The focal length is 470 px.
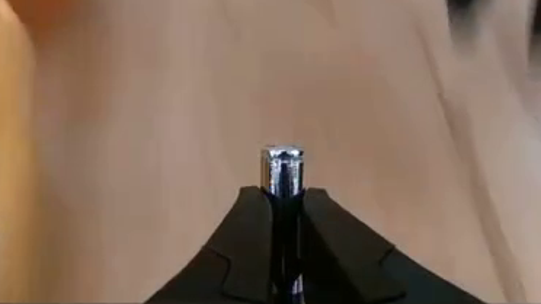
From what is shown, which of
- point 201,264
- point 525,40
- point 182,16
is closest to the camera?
point 201,264

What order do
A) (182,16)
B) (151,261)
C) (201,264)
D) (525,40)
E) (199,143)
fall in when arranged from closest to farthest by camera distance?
(201,264)
(151,261)
(199,143)
(182,16)
(525,40)

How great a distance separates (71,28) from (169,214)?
0.345ft

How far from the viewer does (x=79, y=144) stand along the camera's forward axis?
192mm

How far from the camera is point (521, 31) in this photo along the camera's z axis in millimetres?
265

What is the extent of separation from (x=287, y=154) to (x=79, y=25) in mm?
166

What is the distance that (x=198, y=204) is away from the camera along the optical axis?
189 millimetres

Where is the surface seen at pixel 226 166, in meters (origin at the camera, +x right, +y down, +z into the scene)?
(-0.019, 0.006, 0.199)

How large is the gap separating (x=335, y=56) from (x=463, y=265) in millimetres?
111

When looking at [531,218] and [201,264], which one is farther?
[531,218]

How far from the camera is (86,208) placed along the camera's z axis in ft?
0.593

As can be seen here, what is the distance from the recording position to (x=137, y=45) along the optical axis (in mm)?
219

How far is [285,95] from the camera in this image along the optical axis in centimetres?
22.0

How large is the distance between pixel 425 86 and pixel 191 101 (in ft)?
0.379

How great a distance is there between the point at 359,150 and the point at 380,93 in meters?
0.034

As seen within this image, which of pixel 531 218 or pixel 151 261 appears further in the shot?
pixel 531 218

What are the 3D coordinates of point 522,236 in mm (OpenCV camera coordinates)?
(107, 36, 206)

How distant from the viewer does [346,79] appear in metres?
0.230

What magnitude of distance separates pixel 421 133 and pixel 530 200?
0.055 m

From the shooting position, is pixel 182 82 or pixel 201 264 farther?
pixel 182 82

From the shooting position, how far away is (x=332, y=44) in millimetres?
239

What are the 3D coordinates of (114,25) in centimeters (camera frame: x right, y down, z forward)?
(-7.6, -6.2, 22.3)

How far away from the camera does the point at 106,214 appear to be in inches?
7.13
